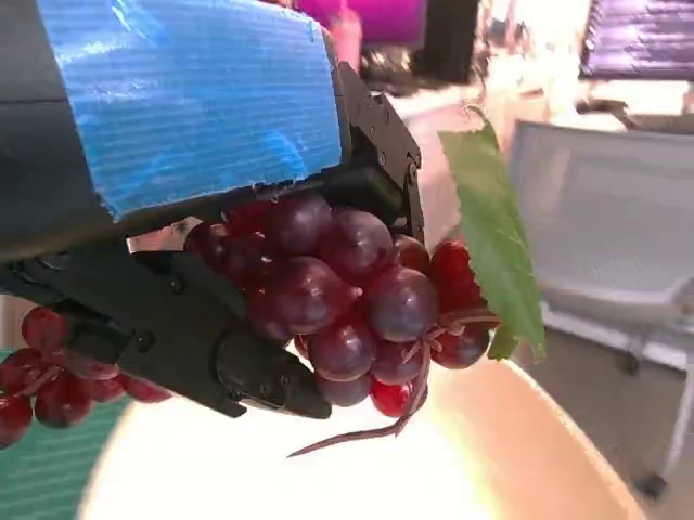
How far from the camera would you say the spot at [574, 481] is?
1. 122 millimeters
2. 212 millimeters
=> 2
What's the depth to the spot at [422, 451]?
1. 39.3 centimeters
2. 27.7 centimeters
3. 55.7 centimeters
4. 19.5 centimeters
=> 2
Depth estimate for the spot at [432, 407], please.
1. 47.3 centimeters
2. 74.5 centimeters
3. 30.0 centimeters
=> 3
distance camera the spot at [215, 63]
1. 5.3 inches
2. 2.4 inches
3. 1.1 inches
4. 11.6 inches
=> 2
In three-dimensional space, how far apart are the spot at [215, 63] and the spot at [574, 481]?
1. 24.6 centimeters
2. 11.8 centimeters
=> 1
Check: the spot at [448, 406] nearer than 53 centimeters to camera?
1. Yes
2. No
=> 1
